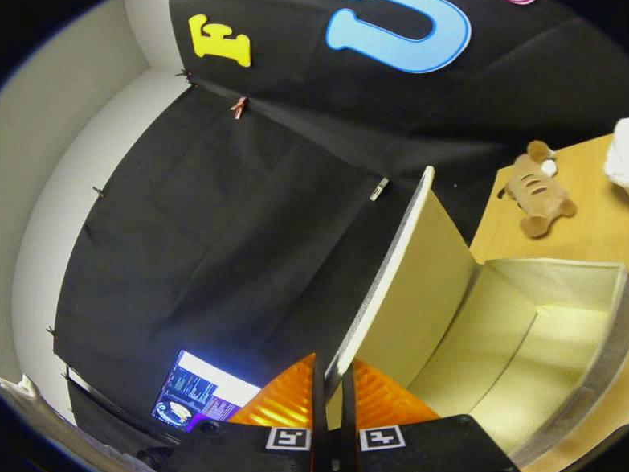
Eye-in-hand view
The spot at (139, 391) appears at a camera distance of 85.6 cm.
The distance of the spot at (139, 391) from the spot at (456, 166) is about 177.5 cm.
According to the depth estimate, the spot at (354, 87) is 68.6 cm from the camera.
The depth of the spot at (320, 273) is 95.3 cm.
